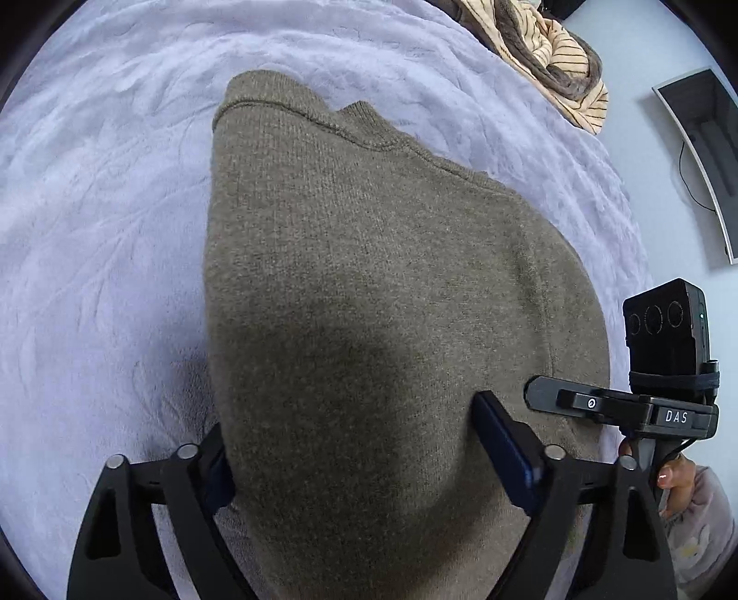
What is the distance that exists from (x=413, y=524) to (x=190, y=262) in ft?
0.441

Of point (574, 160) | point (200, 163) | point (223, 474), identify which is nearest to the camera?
point (223, 474)

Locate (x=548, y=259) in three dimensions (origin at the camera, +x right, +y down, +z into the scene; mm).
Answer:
(117, -36, 157)

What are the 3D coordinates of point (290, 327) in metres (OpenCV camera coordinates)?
(-0.023, 0.004, 0.078)

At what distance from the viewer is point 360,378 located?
86 millimetres

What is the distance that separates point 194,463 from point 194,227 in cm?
8.8

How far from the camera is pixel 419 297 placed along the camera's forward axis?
0.353 feet

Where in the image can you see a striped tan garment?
[558,60]

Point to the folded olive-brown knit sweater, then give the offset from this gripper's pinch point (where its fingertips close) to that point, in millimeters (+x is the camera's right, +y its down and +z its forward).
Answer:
(378, 296), offset (3, -41, -35)

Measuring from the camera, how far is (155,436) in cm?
7.9

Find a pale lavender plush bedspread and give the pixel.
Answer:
[106,194]

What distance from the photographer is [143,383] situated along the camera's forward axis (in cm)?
8.1

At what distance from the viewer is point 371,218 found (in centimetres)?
10.2

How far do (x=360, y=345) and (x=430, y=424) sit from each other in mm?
41

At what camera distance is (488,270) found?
13.7 centimetres

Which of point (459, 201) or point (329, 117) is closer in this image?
point (329, 117)

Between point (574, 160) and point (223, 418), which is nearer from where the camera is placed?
point (223, 418)

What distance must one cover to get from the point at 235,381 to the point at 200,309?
4.3 centimetres

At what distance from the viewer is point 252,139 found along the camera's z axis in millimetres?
78

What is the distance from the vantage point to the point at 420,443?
93mm
